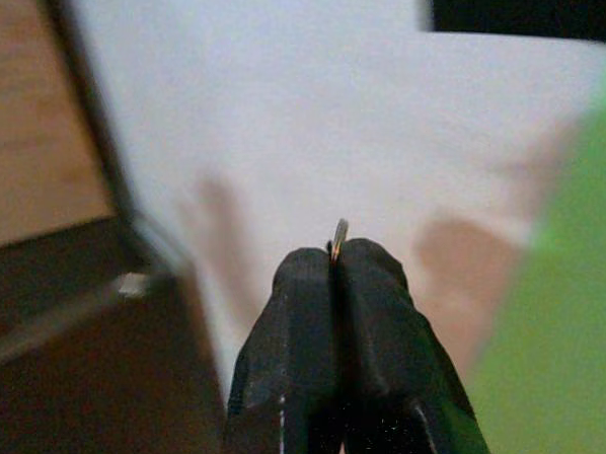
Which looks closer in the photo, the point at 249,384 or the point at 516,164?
the point at 249,384

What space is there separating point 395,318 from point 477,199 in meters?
0.133

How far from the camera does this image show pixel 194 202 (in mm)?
449

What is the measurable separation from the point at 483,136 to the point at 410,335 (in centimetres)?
12.9

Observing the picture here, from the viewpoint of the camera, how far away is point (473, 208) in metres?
0.184

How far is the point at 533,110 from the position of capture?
0.488ft

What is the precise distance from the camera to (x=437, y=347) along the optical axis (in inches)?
2.69

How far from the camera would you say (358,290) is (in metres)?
0.074

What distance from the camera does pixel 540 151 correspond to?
153 mm

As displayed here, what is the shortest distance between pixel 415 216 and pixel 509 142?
6.2 centimetres

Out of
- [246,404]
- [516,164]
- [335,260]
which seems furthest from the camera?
[516,164]

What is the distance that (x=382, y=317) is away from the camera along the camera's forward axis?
0.067 metres

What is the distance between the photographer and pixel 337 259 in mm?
92

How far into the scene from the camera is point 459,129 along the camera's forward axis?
0.174 meters

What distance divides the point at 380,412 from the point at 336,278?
32 mm

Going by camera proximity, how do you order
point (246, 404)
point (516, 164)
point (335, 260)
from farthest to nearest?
point (516, 164), point (335, 260), point (246, 404)

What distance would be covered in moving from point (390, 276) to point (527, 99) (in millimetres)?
109

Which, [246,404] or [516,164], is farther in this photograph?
[516,164]

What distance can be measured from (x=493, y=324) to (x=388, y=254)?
0.139 meters

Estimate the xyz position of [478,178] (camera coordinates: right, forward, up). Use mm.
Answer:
(75, 177, 21)

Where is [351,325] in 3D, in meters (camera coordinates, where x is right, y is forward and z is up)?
(0.008, 0.070, -0.017)

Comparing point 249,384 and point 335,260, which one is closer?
point 249,384

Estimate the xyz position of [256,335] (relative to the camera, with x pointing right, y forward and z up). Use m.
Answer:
(-0.008, 0.069, -0.018)
